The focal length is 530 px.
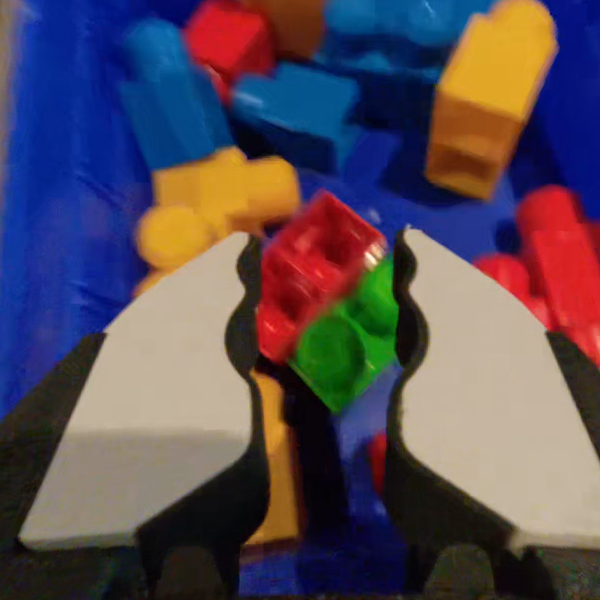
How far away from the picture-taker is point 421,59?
0.700 feet

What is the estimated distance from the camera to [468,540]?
6.6 centimetres

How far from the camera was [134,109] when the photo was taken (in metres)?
0.222

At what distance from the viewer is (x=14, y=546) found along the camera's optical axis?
64 mm

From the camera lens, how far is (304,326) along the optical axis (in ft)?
0.641

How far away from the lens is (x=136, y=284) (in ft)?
0.676

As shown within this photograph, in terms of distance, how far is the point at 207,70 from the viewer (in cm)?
24.1

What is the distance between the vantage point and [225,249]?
0.118 meters

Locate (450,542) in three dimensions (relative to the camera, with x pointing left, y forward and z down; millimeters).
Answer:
(-20, 70, 32)

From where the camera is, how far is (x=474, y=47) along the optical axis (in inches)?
7.43

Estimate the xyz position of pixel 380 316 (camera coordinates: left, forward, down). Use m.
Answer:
(-0.031, 0.194, 0.006)
